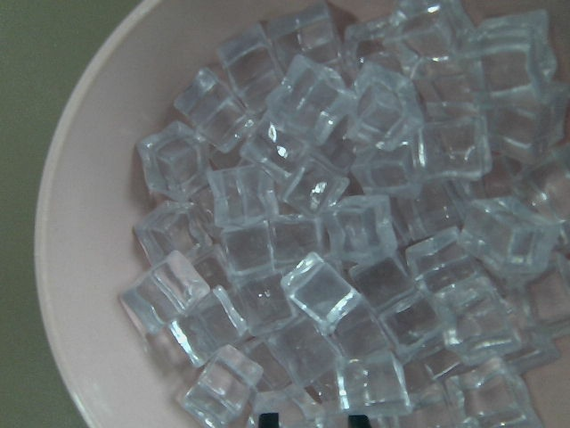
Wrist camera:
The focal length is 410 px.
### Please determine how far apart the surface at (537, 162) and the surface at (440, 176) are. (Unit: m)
Looks like 0.033 m.

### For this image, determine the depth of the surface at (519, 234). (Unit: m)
It's about 0.147 m away.

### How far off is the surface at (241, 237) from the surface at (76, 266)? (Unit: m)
Around 0.061 m.

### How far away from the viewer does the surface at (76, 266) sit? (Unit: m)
Maybe 0.145 m.

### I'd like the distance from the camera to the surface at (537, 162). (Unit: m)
I'd say 0.149 m.

